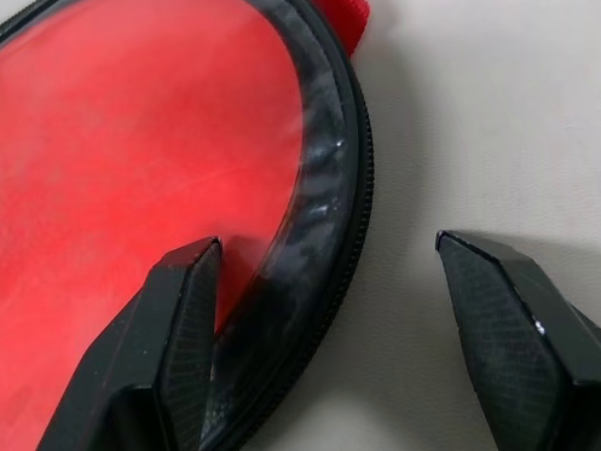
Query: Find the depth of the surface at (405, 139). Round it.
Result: Around 12 cm.
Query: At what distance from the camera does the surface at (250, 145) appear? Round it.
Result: Somewhere near 12 cm.
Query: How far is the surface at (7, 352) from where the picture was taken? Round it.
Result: The surface at (7, 352) sits about 12 cm away.
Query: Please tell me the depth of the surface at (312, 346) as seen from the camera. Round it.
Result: 10 cm.
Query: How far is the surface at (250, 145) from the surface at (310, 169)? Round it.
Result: I'd say 2 cm.
